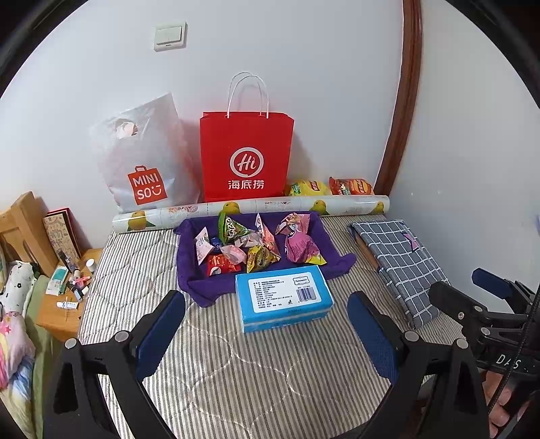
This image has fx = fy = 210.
Between the point at (290, 204) and the point at (297, 334), the lens is nearest to the point at (297, 334).
The depth of the point at (309, 242) is 437 millimeters.
The camera is separated from the point at (353, 120) by 591 millimeters.
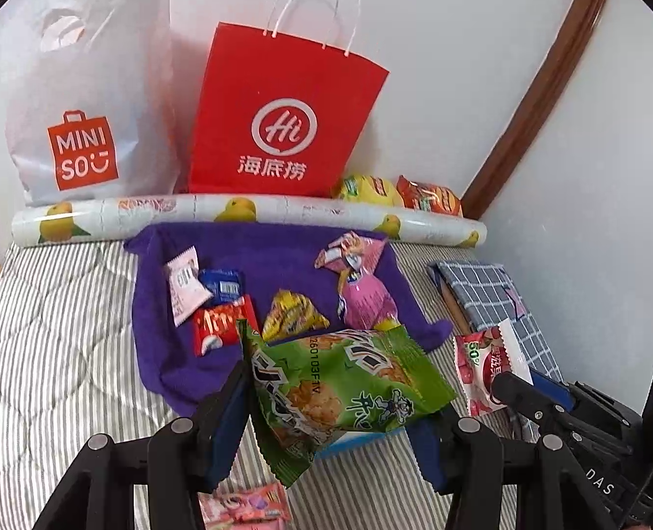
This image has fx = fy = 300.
Between the point at (337, 472) and the point at (494, 352), the lens is nearest to the point at (494, 352).
The depth of the point at (358, 372) is 95 millimeters.
The camera is separated from the point at (105, 87) by 204 millimeters.
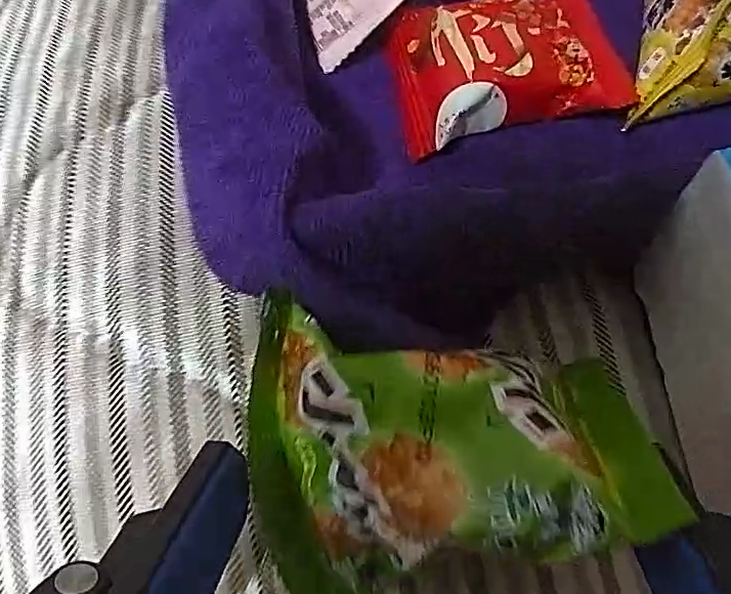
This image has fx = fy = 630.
Between the point at (452, 279) and the point at (358, 384), the lens is nearest to the point at (358, 384).
The depth of the point at (600, 393) is 115 millimeters.
The camera is separated from the point at (241, 326) by 156 millimeters.
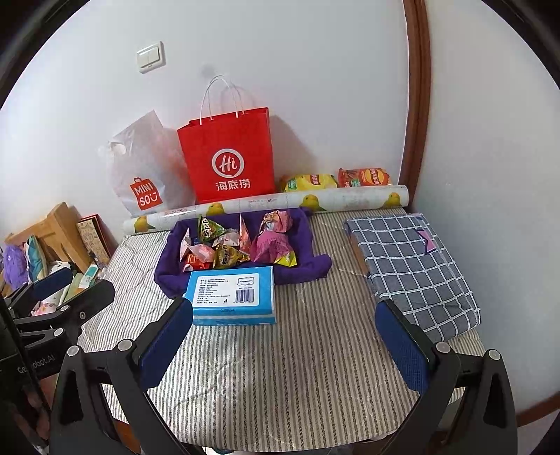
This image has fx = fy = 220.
Between the point at (464, 218) and the point at (345, 183), the lens is nearest to the point at (464, 218).
The depth of the point at (271, 404) is 249 millimeters.
The camera is separated from the point at (229, 160) by 506 millimeters.
